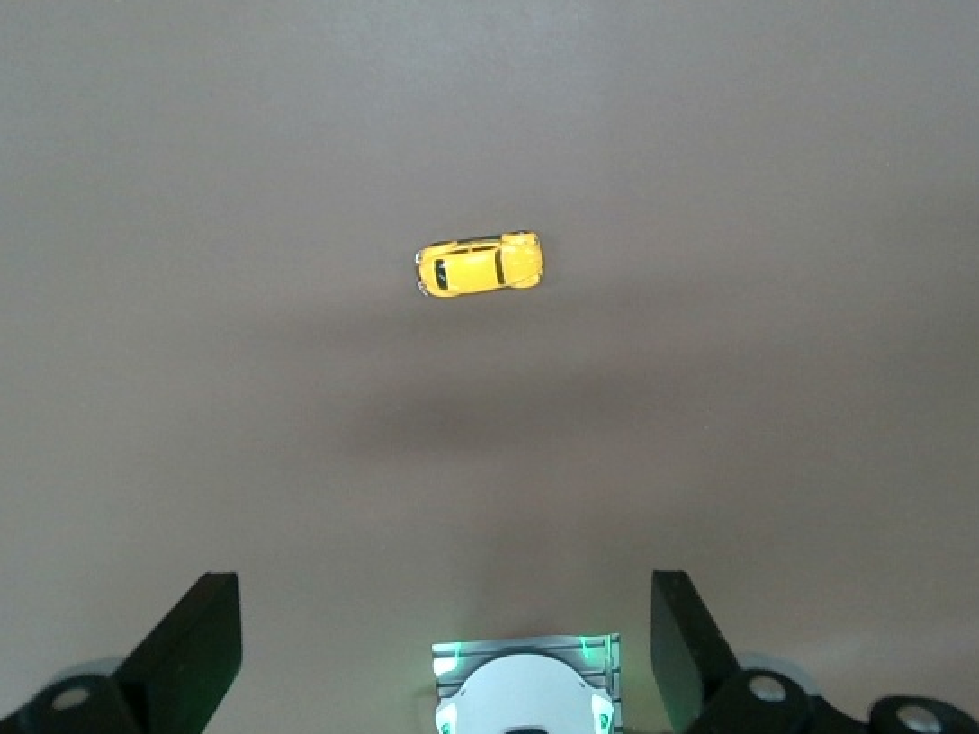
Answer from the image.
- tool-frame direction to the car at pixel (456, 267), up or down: up
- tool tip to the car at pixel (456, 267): 43 centimeters
